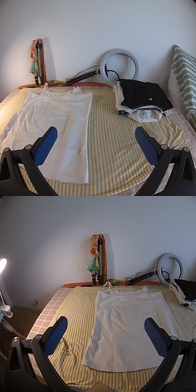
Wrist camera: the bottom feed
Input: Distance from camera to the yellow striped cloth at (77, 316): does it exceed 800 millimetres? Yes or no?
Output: no
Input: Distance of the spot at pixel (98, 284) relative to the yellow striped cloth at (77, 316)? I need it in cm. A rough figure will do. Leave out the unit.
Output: 30
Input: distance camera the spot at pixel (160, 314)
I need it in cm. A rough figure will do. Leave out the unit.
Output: 33
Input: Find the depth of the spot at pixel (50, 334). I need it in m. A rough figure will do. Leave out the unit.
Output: 0.08
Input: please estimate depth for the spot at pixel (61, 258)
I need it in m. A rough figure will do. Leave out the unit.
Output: 0.61
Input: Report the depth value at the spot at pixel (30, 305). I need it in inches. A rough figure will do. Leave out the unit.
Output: 39
